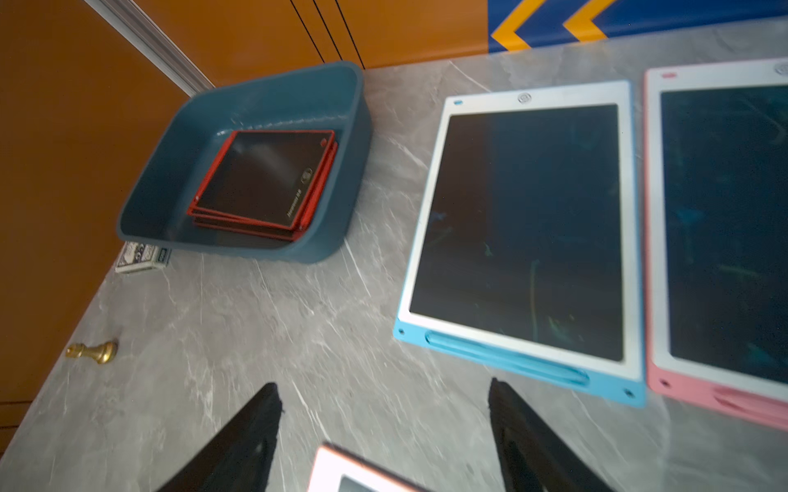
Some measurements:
Sorting the image centre and the blue-edged white tablet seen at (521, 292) by x ascending, which comes first, the centre or the object? -> the centre
Turning the camera which way, right or left, would succeed in moving the blue-edged white tablet toward the centre of the frame? -> right
